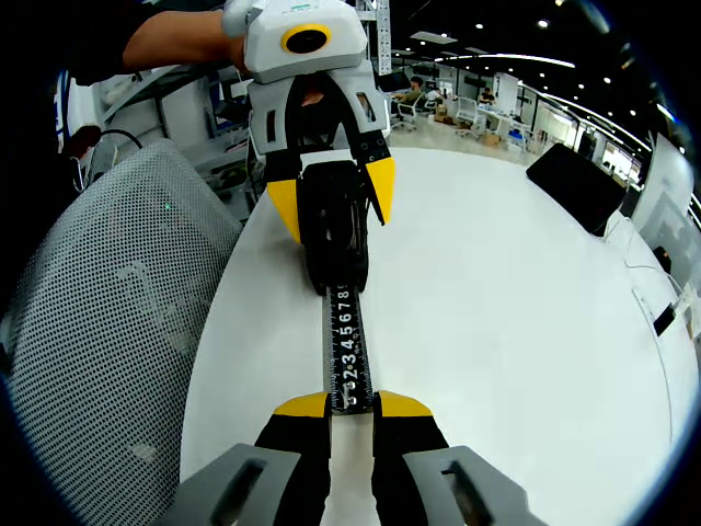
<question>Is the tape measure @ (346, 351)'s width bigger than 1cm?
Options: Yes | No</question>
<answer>Yes</answer>
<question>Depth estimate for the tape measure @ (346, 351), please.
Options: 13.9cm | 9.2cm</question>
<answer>13.9cm</answer>
